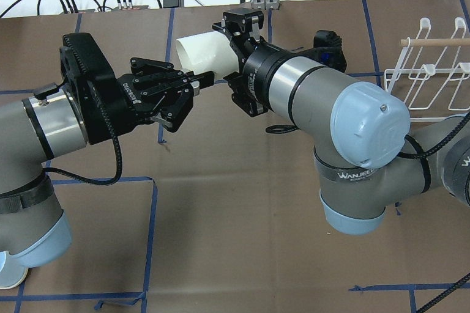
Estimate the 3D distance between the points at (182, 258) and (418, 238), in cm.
45.3
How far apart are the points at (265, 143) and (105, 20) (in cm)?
55.3
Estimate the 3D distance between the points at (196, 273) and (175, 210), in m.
0.139
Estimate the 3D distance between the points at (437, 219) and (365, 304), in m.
0.223
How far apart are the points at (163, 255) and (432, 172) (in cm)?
53.8
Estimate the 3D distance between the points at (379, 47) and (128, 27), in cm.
62.2
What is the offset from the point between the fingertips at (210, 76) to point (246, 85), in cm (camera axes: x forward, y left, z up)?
-6.6, -5.4, -2.8
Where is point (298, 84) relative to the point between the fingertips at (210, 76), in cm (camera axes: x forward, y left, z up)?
-14.1, -11.1, -4.3
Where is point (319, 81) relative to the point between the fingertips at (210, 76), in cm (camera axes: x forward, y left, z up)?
-15.5, -13.2, -4.3
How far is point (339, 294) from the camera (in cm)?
77.6
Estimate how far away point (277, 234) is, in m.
0.831
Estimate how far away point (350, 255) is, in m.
0.803
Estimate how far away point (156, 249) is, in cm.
83.2
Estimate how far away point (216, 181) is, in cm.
88.1
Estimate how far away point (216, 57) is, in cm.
58.5
